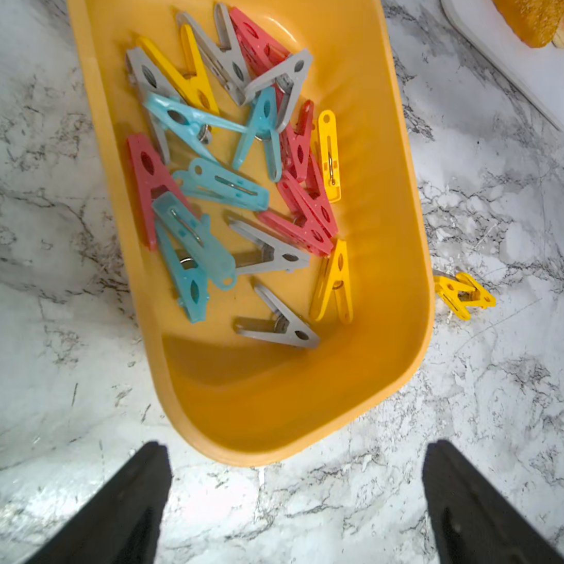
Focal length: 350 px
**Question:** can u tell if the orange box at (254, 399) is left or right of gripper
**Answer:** That's left.

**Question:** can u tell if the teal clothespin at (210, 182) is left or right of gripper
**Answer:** That's left.

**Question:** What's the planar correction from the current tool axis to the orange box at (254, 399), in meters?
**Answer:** The in-plane displacement from the gripper axis to the orange box at (254, 399) amounts to 0.019 m to the left and 0.062 m down.

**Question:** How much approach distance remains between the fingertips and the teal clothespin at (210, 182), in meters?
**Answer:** Still 0.115 m.

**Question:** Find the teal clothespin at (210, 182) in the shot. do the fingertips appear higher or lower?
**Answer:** The fingertips are lower in the shot.

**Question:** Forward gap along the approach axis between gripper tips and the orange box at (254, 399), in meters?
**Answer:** Approximately 0.075 m.

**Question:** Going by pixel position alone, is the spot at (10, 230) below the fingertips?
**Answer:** No.

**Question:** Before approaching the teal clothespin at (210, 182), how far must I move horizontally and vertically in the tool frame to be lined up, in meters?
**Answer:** The gripper should go 0.041 m to the left and 0.040 m up.

